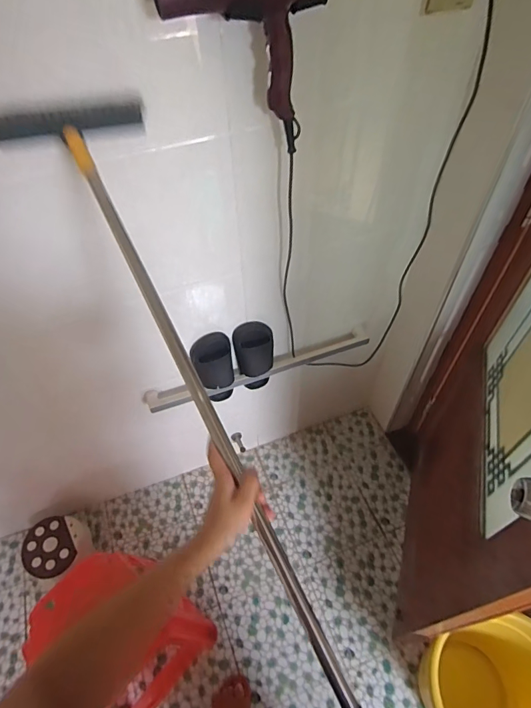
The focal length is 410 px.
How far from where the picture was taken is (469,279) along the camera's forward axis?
113.3 cm

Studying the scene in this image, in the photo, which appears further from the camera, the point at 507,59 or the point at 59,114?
the point at 507,59

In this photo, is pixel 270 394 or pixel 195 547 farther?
pixel 270 394

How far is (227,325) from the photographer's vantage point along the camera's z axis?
42.81 inches

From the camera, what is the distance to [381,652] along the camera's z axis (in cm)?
123.2

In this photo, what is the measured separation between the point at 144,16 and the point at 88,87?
0.124 metres

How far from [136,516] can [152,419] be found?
14.61 inches

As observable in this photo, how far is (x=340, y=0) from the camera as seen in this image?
1.077 metres

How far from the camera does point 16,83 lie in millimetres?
600

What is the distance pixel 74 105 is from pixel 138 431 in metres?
1.152

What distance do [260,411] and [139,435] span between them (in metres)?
0.475

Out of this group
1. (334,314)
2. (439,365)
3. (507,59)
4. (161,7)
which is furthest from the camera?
(439,365)

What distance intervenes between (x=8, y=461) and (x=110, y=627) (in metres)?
1.357

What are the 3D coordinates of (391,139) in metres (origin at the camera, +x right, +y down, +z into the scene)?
(0.280, -0.476, 0.954)

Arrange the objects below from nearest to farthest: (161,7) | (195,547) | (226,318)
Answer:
(195,547)
(161,7)
(226,318)

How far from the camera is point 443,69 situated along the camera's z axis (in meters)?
0.809

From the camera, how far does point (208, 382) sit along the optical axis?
3.623ft

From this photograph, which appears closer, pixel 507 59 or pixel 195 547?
pixel 195 547

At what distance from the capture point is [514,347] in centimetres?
87.2

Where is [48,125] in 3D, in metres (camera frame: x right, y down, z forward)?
(-0.318, -0.332, 0.614)

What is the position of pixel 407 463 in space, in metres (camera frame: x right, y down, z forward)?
(0.552, 0.431, 1.588)

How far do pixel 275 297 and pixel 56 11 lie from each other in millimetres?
666

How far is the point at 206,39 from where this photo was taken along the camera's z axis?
2.051 feet
